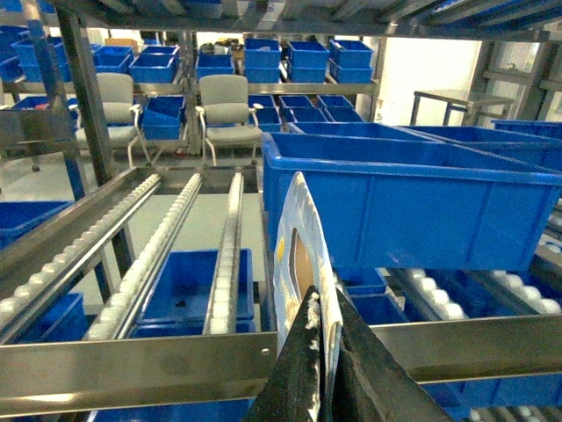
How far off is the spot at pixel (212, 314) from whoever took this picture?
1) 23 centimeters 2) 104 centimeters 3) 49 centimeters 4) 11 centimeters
3
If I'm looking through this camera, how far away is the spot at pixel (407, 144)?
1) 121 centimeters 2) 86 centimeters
2
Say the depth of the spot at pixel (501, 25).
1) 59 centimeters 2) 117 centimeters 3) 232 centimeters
2
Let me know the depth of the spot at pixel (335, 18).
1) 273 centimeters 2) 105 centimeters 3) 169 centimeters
2
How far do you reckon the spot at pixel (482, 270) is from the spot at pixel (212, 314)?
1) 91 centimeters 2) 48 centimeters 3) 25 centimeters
2
